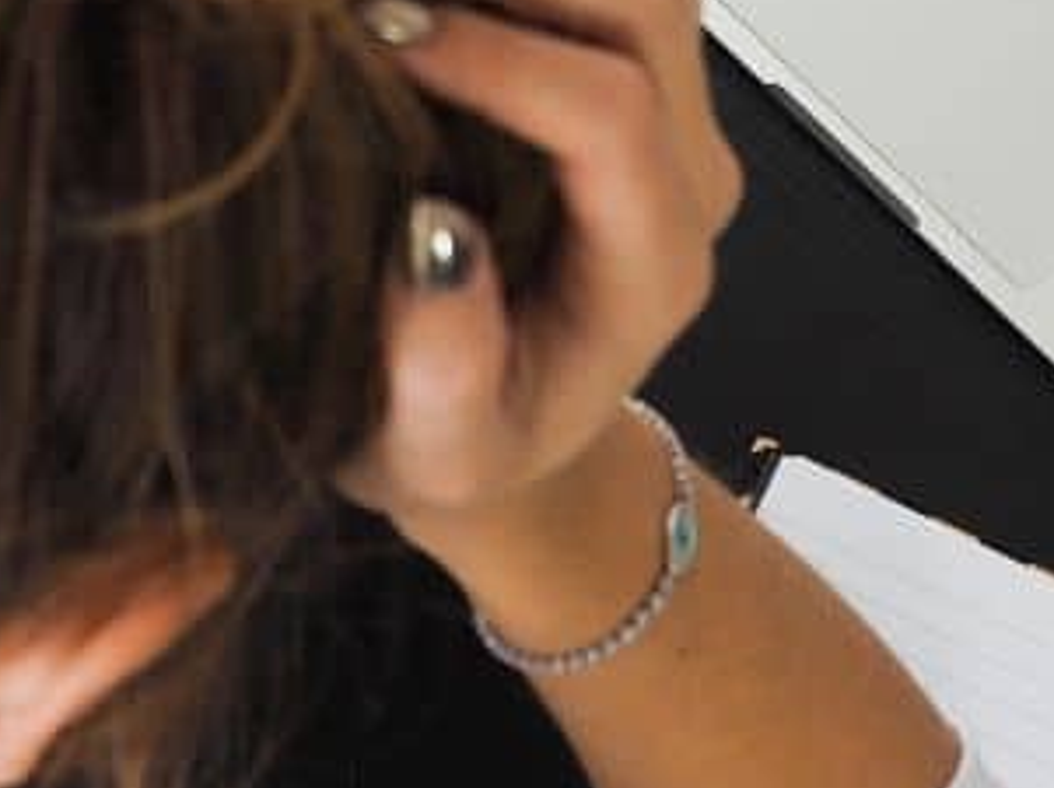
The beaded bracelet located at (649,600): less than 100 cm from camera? Yes
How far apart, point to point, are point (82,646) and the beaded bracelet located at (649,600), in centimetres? 18.8
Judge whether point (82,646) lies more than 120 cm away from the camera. No
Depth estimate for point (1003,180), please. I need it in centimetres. 83.9
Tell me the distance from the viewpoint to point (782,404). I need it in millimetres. 843
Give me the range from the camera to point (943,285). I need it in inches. 33.2
